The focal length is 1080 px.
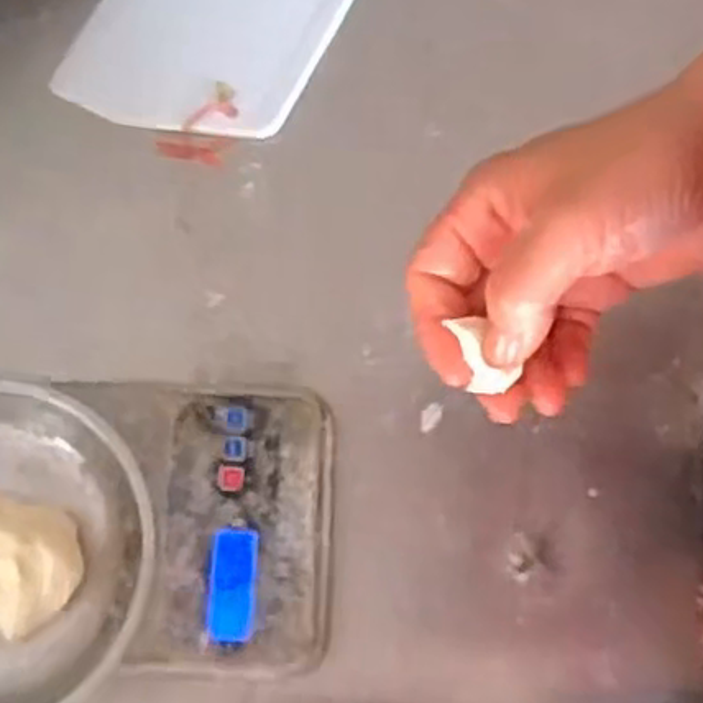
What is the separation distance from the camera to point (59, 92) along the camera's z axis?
0.61m

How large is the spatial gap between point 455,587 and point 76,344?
0.24 meters

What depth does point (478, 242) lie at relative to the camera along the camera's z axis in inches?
14.05

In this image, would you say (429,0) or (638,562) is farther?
(429,0)

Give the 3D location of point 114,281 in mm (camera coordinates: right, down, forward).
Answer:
(-127, -38, 588)

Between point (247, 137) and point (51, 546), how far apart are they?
9.77 inches

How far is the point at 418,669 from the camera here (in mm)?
559

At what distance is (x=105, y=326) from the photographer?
0.58m

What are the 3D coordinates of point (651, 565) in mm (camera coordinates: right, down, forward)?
(154, 109, 551)

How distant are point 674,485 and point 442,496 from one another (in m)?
0.12

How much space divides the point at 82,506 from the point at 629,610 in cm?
27.4

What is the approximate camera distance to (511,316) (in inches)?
13.14

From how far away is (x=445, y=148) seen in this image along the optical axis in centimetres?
60.3

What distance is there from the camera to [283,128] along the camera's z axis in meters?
0.60

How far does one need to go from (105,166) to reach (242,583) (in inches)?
9.60

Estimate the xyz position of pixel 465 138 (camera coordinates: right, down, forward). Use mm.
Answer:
(65, -121, 605)

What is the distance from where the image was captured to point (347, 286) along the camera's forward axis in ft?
1.92

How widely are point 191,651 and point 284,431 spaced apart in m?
0.11

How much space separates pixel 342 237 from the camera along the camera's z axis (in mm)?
591

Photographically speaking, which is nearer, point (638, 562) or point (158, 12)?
point (638, 562)
